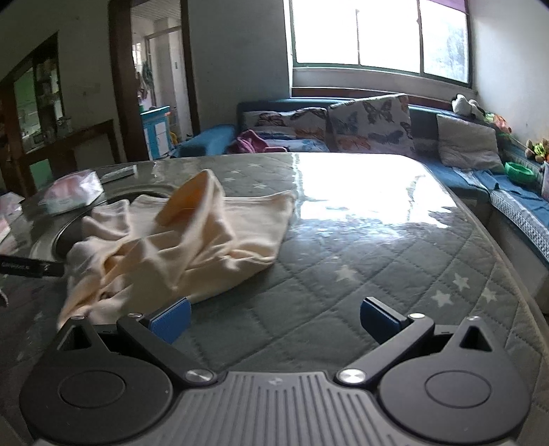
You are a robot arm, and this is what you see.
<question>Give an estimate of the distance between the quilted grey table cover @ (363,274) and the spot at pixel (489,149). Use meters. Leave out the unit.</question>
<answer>2.14</answer>
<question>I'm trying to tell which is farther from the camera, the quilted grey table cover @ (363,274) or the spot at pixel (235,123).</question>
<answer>spot at pixel (235,123)</answer>
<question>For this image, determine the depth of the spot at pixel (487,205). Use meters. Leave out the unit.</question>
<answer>1.21</answer>
